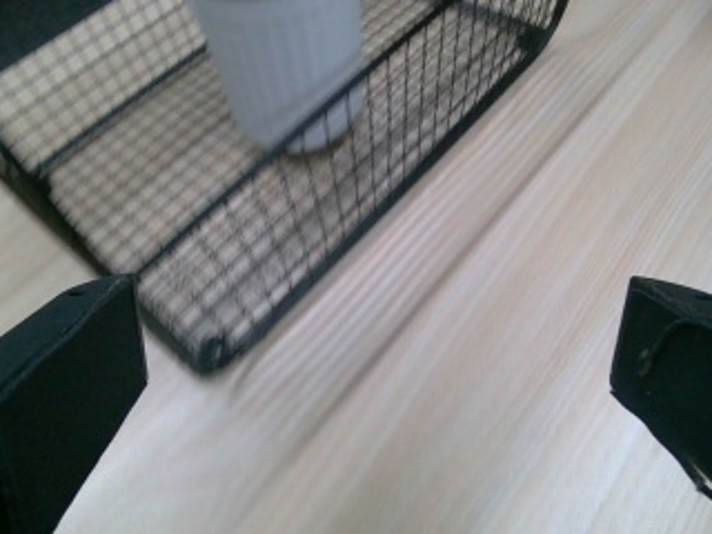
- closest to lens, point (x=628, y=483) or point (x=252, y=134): Point (x=628, y=483).
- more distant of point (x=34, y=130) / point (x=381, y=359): Point (x=34, y=130).
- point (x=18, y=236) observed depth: 29.5 centimeters.
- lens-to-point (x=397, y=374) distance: 23.6 centimeters.
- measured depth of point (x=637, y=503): 20.3 centimeters.
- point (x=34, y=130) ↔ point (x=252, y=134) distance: 18.3 centimeters.
